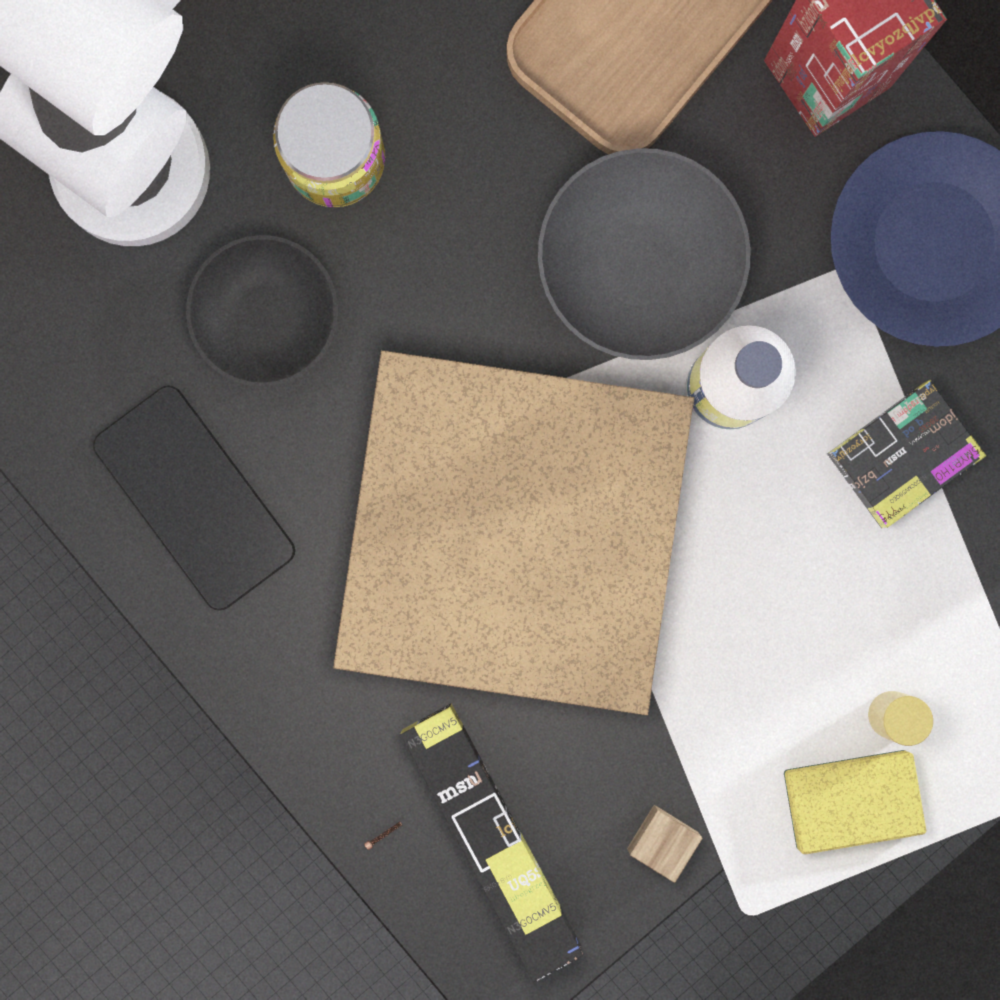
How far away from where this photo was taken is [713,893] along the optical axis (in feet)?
8.131

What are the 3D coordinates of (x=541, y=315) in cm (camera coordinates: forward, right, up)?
(161.1, 3.1, 13.7)

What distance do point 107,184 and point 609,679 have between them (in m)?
0.485

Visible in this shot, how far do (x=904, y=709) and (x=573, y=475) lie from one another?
0.942 feet

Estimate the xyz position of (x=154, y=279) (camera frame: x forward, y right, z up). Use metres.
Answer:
(1.611, -0.256, 0.164)

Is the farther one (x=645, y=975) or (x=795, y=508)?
(x=645, y=975)

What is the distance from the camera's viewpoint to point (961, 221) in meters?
1.609

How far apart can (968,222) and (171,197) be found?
58.7 cm

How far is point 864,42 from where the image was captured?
141.2 centimetres

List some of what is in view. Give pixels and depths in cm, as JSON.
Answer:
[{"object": "plate", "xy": [923, 238], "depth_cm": 160.9}, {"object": "box", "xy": [906, 454], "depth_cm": 158.0}]

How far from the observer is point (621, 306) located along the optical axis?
1606 mm

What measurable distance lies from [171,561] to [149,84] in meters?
0.412

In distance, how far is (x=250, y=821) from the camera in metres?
2.480

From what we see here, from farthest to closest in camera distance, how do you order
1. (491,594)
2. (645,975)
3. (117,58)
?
(645,975) > (491,594) > (117,58)

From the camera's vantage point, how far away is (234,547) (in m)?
1.597

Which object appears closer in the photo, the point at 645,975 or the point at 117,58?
the point at 117,58

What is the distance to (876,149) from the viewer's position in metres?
1.615

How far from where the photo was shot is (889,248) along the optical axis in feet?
5.278
